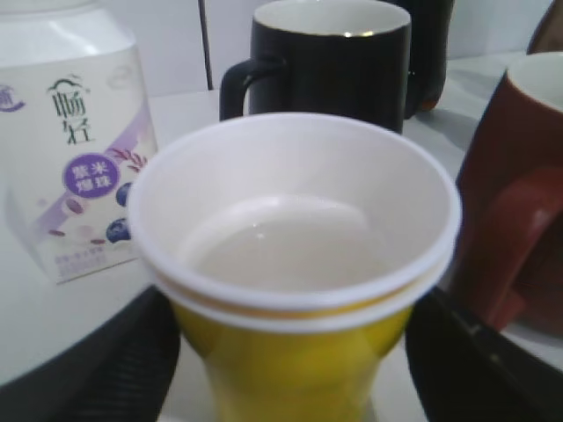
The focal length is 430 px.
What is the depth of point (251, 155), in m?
0.120
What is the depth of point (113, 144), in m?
0.162
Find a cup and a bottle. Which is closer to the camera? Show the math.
Cup: pixel (327, 56), depth ≈ 19.3 cm
Bottle: pixel (76, 134), depth ≈ 15.4 cm
Depths: 15.4 < 19.3
Closer: bottle
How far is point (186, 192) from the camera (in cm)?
11.0
